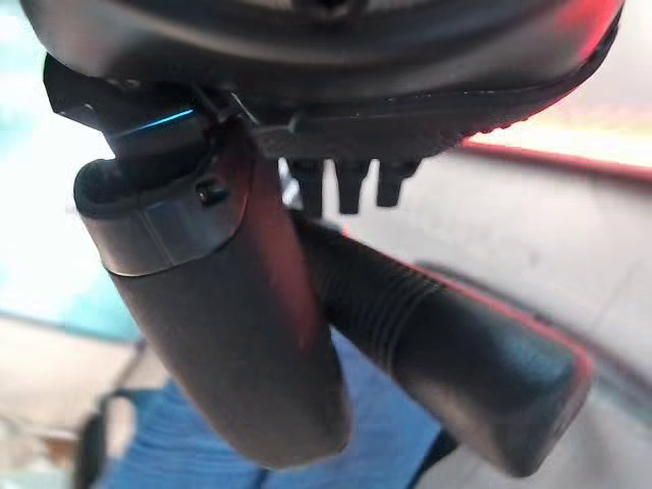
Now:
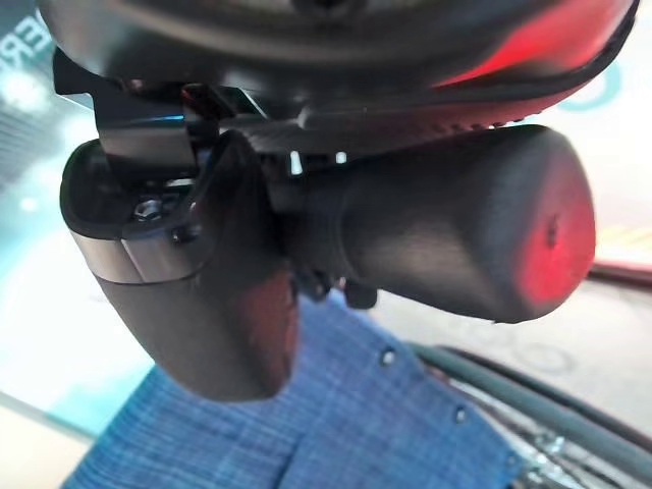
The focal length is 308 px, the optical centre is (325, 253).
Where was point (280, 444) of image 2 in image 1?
hidden
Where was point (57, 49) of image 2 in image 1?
on the gripper
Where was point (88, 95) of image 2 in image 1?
on the gripper
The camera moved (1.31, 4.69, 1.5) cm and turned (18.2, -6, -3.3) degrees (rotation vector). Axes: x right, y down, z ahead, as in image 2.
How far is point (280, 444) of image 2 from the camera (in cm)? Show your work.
Match in image 1: hidden, so can't triangulate
Estimated depth ≈ 21.6 cm
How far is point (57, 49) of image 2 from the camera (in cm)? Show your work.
Match in image 1: it moves with the camera, so can't triangulate
Estimated depth ≈ 5.1 cm
